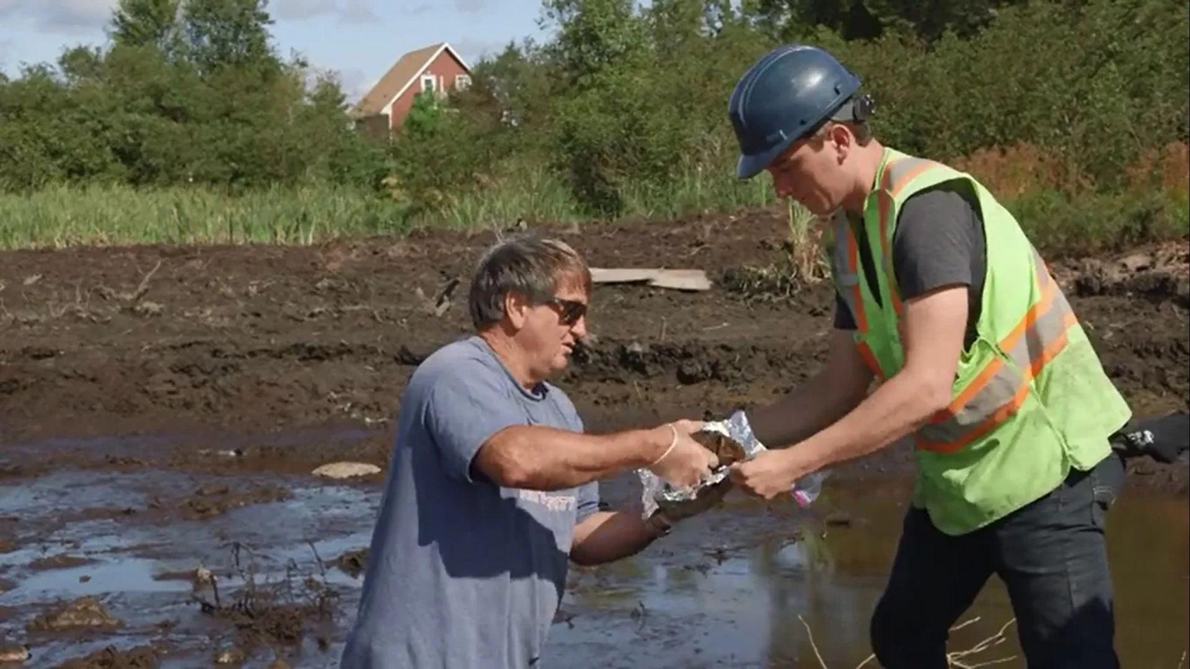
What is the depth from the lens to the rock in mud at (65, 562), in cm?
861.7
